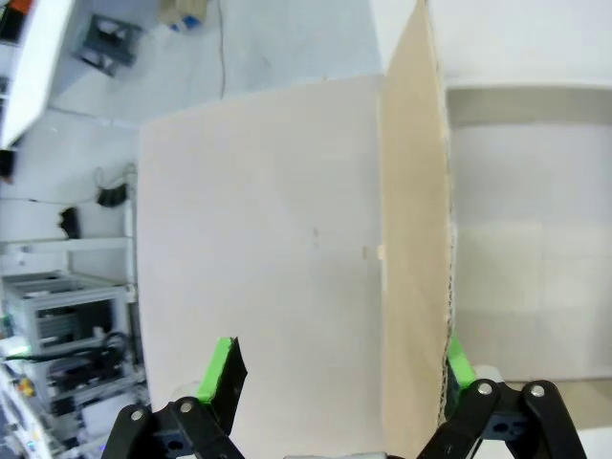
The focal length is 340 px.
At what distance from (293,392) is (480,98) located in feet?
1.265

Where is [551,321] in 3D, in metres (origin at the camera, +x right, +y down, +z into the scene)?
(0.230, 0.072, 0.274)

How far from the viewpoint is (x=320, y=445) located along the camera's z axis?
0.390m

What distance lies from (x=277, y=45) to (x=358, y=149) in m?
1.301

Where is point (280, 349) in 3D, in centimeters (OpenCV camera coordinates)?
(-3.9, 12.4, 40.4)

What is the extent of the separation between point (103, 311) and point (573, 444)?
79.40 inches

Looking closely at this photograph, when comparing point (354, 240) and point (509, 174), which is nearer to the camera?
point (509, 174)

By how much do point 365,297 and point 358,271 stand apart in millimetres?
29

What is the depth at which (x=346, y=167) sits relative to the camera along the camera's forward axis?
0.356 meters

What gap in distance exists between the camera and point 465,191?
30.3 centimetres

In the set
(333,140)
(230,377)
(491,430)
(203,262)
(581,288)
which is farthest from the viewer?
(203,262)

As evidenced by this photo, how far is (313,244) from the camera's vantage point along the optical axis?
378mm

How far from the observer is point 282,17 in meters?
1.339

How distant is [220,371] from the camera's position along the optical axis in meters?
0.117

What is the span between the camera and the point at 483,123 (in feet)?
0.951

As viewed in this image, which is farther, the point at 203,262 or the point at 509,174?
the point at 203,262

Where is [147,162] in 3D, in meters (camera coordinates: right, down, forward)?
(-0.260, -0.133, 0.491)

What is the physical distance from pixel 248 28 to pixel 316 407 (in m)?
1.650

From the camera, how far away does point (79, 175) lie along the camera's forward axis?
6.532ft

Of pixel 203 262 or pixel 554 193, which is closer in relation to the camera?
pixel 554 193

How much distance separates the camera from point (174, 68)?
163.5 cm

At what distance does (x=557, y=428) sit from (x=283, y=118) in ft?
1.272

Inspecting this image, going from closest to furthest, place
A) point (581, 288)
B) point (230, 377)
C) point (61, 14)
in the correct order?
point (230, 377)
point (581, 288)
point (61, 14)
